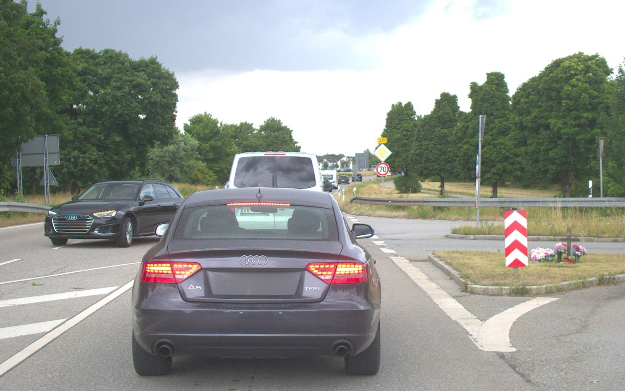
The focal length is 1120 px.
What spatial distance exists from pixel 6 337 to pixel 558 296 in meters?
6.91

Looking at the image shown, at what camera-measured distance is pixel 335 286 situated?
7414 mm

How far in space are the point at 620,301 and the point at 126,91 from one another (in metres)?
61.2

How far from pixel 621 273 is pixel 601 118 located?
5153 centimetres

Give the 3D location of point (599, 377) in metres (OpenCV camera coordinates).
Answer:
(2.21, 1.41, 8.52)

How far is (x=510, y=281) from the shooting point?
1442 cm

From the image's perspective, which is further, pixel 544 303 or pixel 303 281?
pixel 544 303

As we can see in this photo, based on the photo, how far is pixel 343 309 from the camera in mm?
7504

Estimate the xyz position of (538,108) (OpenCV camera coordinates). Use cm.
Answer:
(1404, -506, 6858)

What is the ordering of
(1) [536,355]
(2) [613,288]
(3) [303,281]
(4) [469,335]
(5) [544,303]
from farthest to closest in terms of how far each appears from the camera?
(2) [613,288], (5) [544,303], (4) [469,335], (1) [536,355], (3) [303,281]

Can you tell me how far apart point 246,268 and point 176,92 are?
68.8 m

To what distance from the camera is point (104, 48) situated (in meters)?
76.2

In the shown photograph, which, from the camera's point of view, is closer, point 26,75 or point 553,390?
point 553,390

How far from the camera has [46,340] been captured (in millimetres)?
10218

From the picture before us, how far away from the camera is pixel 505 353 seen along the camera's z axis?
958 centimetres

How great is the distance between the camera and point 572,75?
2633 inches

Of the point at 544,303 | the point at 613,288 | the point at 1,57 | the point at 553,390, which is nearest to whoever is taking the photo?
the point at 553,390

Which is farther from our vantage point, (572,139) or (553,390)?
(572,139)

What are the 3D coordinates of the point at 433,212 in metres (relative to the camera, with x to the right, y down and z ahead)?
(4.56, 0.79, 41.47)

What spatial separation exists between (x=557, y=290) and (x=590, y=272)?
217cm

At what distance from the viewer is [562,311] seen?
41.0ft

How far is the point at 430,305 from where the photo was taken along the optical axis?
42.8 ft

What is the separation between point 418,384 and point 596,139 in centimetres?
6019
